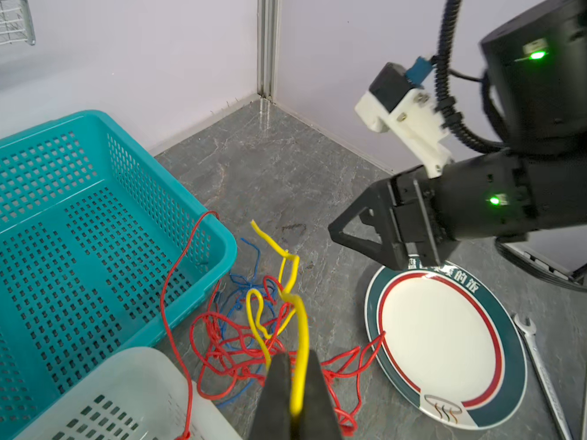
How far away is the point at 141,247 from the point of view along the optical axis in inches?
16.97

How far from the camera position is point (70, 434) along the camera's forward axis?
0.784ft

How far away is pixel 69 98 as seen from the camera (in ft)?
1.408

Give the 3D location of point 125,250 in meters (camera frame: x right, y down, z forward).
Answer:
(-0.242, 0.039, 0.426)

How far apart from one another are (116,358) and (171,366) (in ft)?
0.150

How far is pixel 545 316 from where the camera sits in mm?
439

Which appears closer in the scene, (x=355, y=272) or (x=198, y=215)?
(x=198, y=215)

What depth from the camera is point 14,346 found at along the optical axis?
338mm

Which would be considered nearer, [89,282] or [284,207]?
[89,282]

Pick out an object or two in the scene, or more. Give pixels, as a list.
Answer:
- yellow cable [302, 340]

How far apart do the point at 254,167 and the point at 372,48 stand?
0.978 feet

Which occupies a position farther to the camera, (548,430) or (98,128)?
(98,128)

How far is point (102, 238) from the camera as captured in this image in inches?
17.00

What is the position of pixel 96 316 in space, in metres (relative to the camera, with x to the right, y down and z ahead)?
(-0.244, 0.111, 0.370)

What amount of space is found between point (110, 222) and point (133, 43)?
0.886 feet

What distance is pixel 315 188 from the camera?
0.538m

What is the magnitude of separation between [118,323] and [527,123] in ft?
1.427

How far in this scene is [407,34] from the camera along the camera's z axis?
48.3cm
